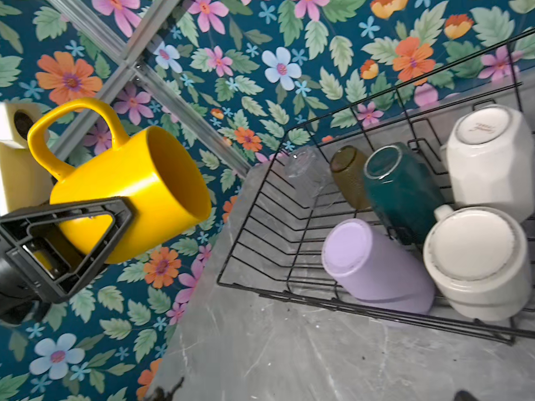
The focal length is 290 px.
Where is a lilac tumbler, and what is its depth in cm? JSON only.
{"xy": [369, 263], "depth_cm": 26.8}
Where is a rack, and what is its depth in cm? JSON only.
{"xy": [272, 265], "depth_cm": 60.3}
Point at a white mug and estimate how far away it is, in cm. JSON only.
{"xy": [474, 253], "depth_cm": 25.4}
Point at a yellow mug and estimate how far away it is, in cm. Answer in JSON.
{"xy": [147, 171], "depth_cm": 20.6}
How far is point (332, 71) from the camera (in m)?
0.589
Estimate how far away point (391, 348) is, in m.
0.367
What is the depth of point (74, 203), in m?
0.208
